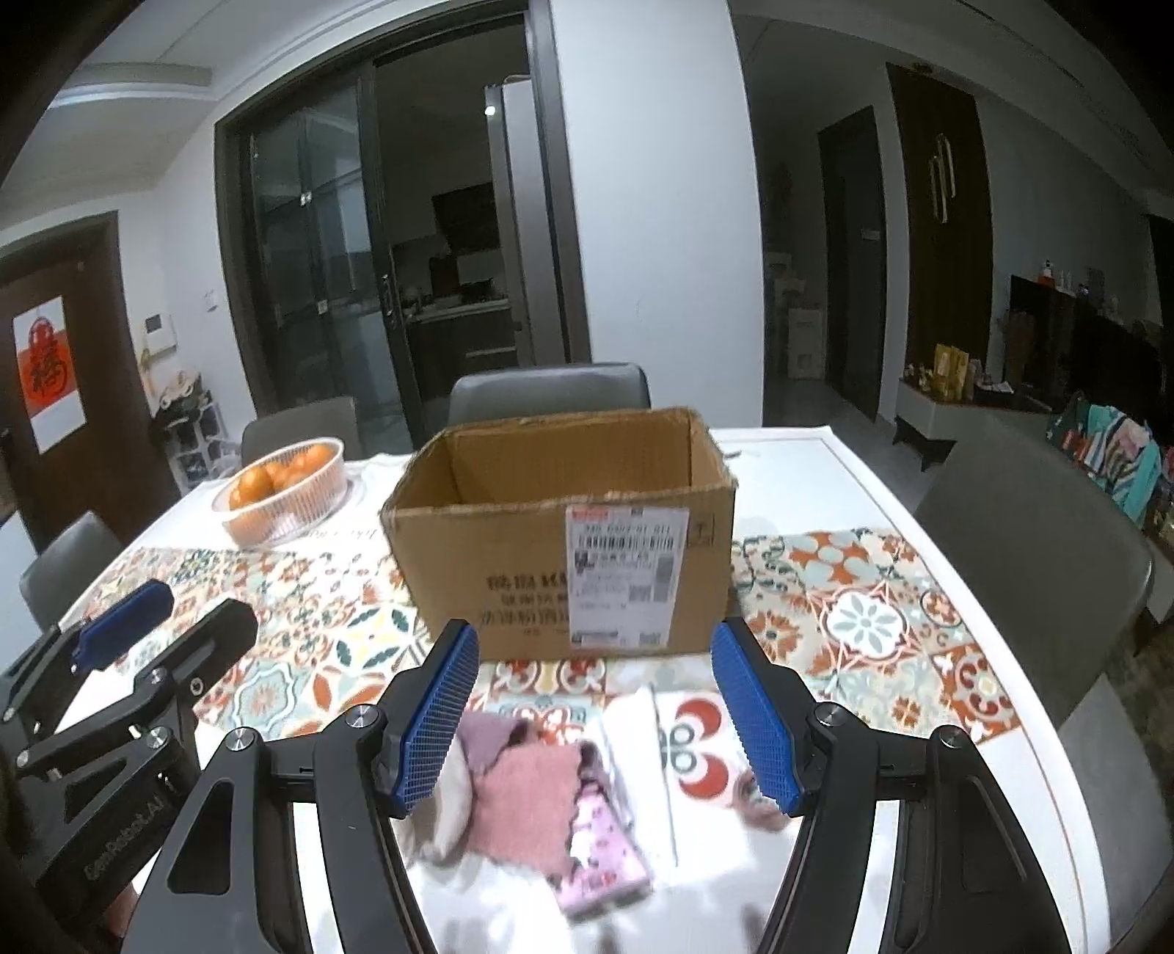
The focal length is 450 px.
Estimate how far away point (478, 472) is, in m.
0.413
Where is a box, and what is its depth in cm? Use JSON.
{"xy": [478, 518], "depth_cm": 26.9}
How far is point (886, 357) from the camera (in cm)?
219.9
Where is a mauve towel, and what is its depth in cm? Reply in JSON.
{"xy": [523, 803], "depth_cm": 21.7}
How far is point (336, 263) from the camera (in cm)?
139.7
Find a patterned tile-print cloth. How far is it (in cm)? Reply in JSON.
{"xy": [853, 610], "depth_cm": 34.6}
